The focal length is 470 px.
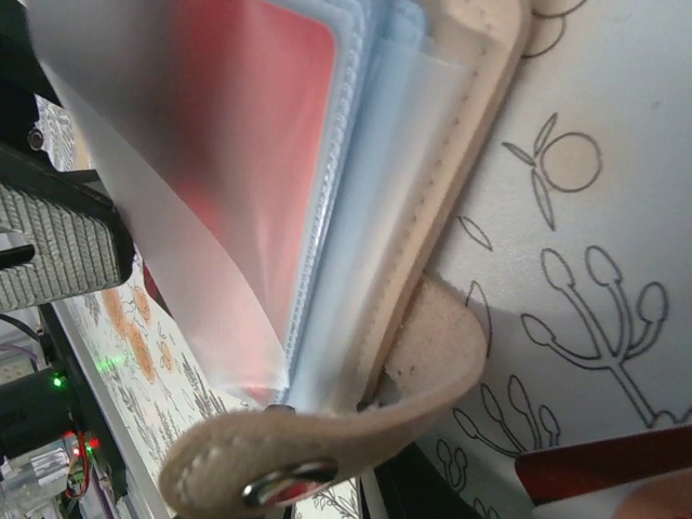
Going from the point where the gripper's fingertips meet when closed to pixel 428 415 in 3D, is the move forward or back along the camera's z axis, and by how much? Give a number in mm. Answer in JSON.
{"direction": "back", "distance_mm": 29}

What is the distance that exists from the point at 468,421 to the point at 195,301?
7.0cm

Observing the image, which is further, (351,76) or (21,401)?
(21,401)

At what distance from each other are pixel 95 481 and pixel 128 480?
8.8 cm

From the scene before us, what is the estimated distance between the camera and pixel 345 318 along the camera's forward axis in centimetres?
8.5

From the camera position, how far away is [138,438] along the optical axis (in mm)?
289

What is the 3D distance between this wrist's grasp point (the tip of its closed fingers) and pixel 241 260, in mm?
40

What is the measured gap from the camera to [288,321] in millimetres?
94

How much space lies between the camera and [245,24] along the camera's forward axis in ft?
0.260

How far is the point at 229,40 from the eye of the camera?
3.27 inches

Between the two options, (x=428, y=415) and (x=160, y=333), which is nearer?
(x=428, y=415)

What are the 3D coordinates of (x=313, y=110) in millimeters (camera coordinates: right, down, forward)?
(-6, -24, 76)

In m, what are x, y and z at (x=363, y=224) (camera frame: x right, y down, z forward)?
(0.003, -0.006, 0.076)

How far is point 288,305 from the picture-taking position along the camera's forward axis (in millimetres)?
93

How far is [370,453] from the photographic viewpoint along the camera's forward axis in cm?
6.1

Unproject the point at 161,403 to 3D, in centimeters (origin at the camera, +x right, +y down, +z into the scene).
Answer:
(-9.1, 7.1, 22.3)

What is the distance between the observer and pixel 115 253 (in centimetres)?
8.3

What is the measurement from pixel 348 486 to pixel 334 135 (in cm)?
8.2

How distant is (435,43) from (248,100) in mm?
38

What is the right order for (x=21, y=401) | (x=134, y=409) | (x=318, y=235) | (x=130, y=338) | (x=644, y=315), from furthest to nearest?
(x=21, y=401) → (x=134, y=409) → (x=130, y=338) → (x=318, y=235) → (x=644, y=315)

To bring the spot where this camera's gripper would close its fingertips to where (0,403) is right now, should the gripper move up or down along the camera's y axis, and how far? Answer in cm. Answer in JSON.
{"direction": "down", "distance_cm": 7.9}

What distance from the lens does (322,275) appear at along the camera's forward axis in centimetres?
8.6

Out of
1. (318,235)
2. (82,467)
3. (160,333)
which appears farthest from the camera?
(82,467)

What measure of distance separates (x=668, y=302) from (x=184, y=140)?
9.0 cm

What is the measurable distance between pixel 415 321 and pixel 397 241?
0.57 inches

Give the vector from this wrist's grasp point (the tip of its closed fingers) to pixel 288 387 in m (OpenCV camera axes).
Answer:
(-0.010, -0.007, 0.006)

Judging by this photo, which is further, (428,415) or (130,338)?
(130,338)
